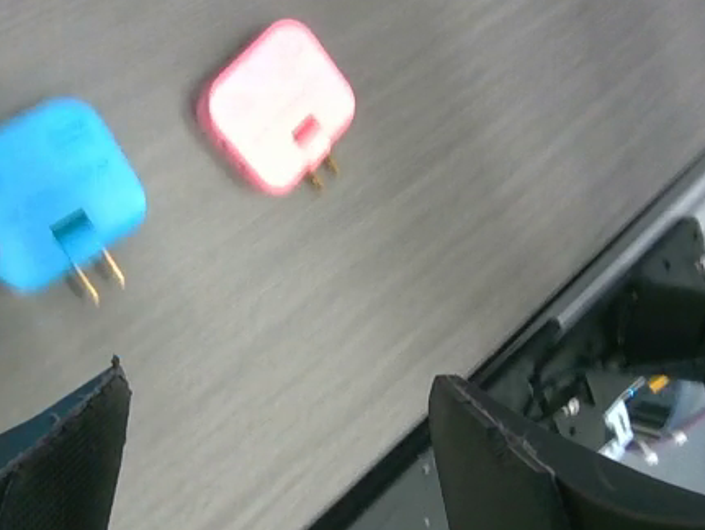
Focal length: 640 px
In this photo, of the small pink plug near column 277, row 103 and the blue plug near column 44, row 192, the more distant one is the small pink plug.
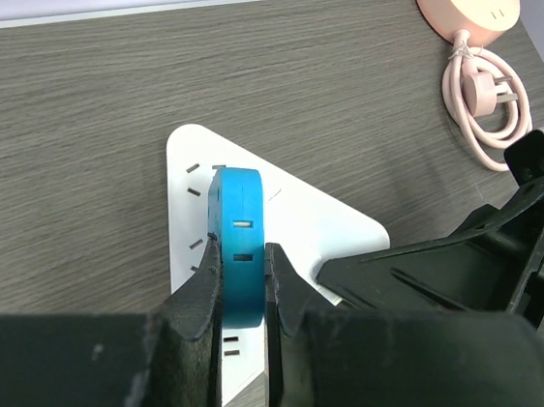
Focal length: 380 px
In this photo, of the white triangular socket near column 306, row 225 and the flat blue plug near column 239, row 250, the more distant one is the white triangular socket.
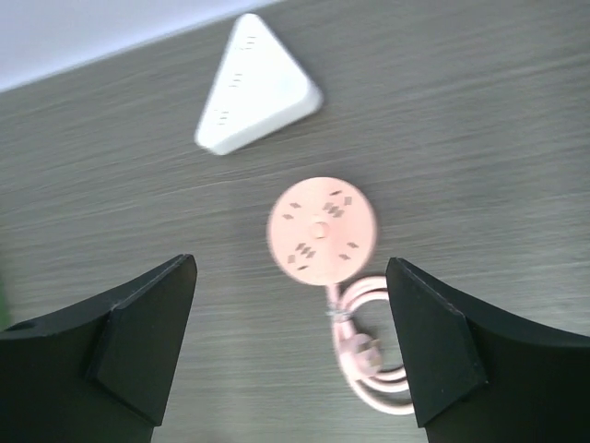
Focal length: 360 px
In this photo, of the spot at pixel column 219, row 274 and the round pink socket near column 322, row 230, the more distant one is the spot at pixel column 219, row 274.
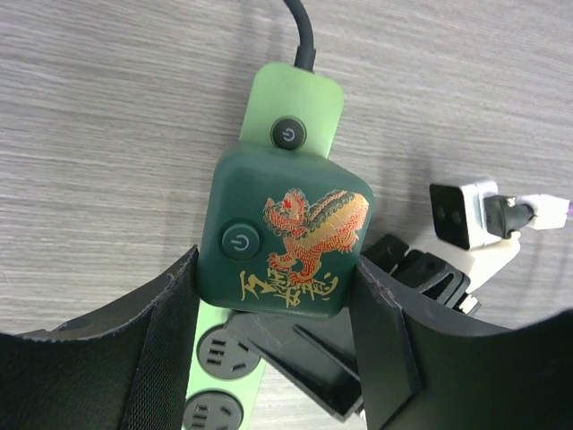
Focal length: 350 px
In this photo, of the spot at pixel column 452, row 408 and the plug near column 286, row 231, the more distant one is the plug near column 286, row 231.
